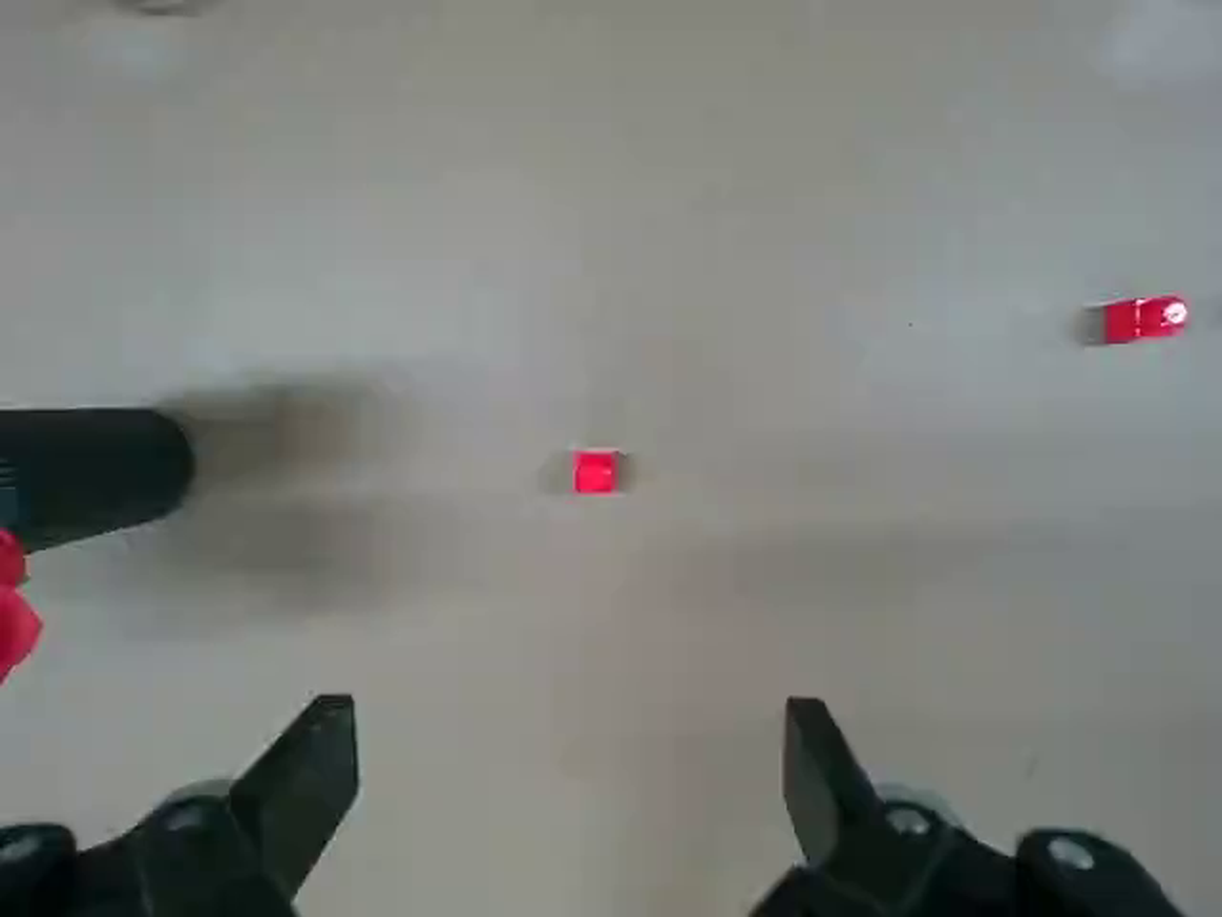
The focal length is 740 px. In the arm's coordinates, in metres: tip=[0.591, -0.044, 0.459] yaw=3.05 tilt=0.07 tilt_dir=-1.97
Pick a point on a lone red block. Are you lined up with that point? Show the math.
Lone red block: at (598, 472)
Spot straight below the gripper: (601, 499)
Gap right in the image ~ -0.001 m
Gap up in the image ~ 0.024 m
Image right, in the arm's axes = (cos(yaw), sin(yaw)) = (cos(3.05), sin(3.05)) = (-0.996, 0.091)
Image up, in the arm's axes = (-sin(yaw), cos(yaw)) = (-0.091, -0.996)
Move = gap right * image right + gap up * image up = -0.001 * (-0.996, 0.091) + 0.024 * (-0.091, -0.996) = (-0.001, -0.024) m
Goal = tip + move = (0.591, -0.044) + (-0.001, -0.024) = (0.590, -0.068) m
Length of the move = sqrt((-0.001)**2 + (-0.024)**2) = 0.024 m
Lined up (within 0.02 m)? 0.024 >= 0.02, so no
